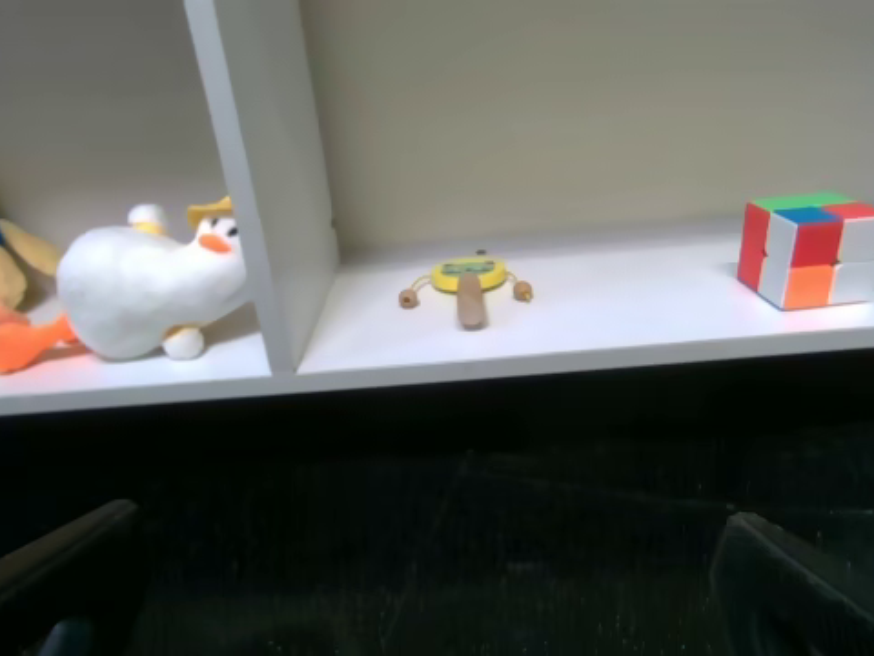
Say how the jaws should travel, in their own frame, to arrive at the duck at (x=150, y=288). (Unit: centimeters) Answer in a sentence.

The TCP reaches the duck at (x=150, y=288) after a tool-frame translation of 15.7 centimetres left, 5.7 centimetres down and 21.8 centimetres forward.

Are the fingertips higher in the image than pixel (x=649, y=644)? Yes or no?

Yes.

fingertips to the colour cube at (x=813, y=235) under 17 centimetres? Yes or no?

no

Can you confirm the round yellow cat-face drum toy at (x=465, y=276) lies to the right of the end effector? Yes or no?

yes

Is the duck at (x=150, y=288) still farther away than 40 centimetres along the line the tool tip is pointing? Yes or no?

no

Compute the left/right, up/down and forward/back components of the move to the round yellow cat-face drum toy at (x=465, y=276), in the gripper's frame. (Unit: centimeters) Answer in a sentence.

Shift 1.5 centimetres right, 7.4 centimetres down and 27.9 centimetres forward.

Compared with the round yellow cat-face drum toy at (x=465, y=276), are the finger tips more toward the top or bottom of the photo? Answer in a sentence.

The finger tips are closer to the bottom edge than the round yellow cat-face drum toy at (x=465, y=276).

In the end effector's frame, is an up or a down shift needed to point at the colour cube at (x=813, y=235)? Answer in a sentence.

For pointing at the colour cube at (x=813, y=235), the required vertical shift in the end effector's frame is down.

